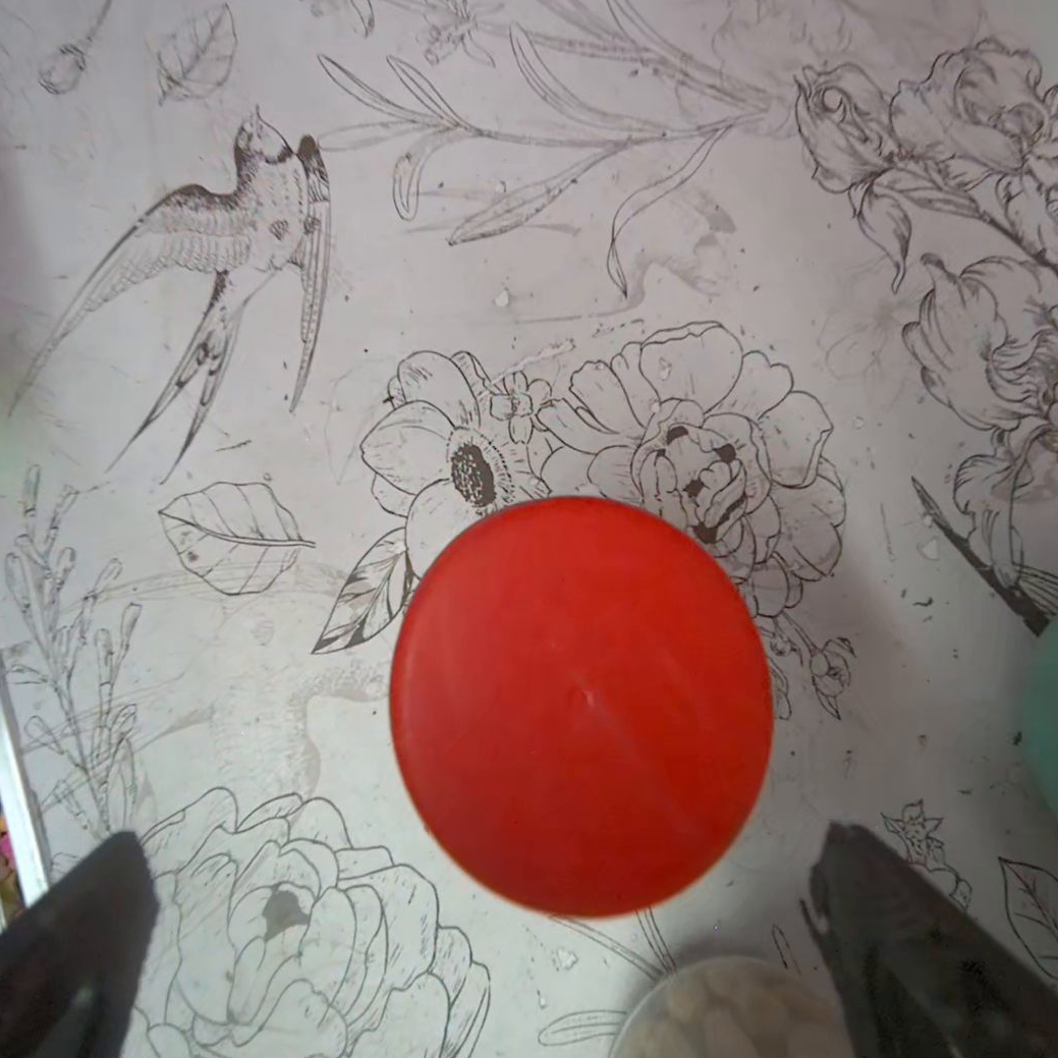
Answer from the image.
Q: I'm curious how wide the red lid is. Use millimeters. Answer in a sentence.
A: The real-world width of the red lid is close to 63 mm.
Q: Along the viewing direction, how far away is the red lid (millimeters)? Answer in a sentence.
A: The red lid lies at roughly 114 mm from the camera.
